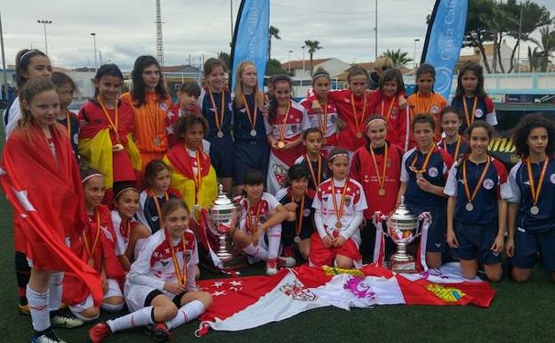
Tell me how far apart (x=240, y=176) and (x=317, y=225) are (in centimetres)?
122

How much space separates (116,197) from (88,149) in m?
0.46

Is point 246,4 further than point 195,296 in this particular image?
Yes

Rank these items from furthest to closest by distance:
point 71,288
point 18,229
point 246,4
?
point 246,4, point 71,288, point 18,229

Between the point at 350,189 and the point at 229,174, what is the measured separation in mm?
1481

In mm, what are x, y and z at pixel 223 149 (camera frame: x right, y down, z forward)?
(-588, -243, 5211)

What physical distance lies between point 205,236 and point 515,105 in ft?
74.1

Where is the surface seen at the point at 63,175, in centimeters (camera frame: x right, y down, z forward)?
(-129, 3, 287)

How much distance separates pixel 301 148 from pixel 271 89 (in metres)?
0.72

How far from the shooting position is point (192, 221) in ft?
14.8

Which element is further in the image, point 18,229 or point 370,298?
point 370,298

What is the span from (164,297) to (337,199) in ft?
6.18

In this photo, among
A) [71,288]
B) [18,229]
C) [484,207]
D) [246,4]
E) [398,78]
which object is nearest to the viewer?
[18,229]

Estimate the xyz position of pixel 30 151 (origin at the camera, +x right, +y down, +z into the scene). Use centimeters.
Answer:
(-142, -11, 273)

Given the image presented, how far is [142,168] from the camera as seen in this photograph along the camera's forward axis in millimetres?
4469

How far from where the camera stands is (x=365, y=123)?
508cm

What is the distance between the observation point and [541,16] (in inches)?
1576

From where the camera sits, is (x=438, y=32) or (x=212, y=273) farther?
(x=438, y=32)

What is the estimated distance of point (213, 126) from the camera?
203 inches

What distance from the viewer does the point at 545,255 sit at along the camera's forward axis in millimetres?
4004

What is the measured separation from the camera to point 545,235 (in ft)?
13.1

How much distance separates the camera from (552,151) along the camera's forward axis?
4031 millimetres

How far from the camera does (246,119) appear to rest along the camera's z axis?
204 inches
